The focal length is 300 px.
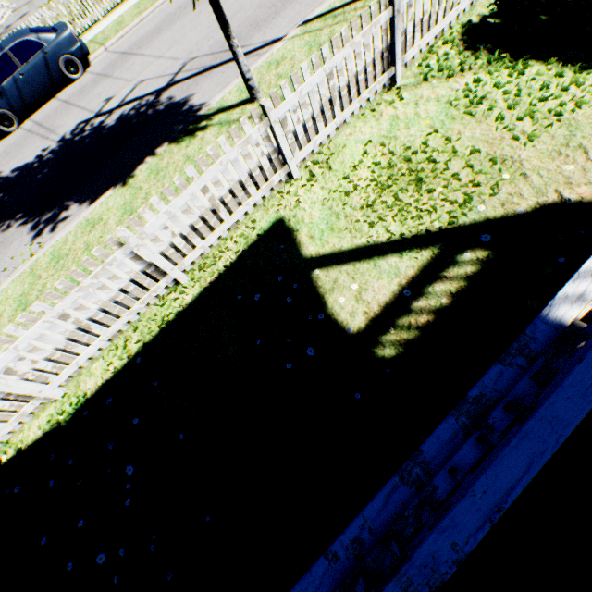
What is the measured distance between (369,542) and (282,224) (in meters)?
3.91

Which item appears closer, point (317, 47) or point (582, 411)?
point (582, 411)

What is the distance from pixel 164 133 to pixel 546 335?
8.23 meters

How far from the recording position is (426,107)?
4734 millimetres

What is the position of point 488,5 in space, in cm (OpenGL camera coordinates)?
(318, 480, -489)

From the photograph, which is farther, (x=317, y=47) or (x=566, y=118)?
(x=317, y=47)

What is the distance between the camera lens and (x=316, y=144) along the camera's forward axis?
487cm

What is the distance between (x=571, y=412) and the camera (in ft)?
3.31

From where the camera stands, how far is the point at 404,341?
3289 millimetres

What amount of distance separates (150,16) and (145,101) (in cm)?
674

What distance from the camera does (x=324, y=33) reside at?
656cm

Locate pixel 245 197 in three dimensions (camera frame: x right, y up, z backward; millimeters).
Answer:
(-788, 1539, -4625)

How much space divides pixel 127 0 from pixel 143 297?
17007 mm

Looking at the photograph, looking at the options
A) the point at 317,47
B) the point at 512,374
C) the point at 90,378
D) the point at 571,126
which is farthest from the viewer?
the point at 317,47

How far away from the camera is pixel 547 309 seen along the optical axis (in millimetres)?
2043

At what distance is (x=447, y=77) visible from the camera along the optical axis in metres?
4.84

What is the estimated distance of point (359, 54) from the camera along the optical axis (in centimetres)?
444

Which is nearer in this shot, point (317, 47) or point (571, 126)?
point (571, 126)

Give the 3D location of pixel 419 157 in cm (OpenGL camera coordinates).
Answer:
(181, 203, -434)

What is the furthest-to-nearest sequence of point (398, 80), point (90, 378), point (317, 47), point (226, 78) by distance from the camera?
point (226, 78) > point (317, 47) > point (398, 80) > point (90, 378)

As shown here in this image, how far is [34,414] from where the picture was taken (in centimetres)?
450

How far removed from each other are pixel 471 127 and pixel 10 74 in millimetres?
14297

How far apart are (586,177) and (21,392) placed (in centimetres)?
762
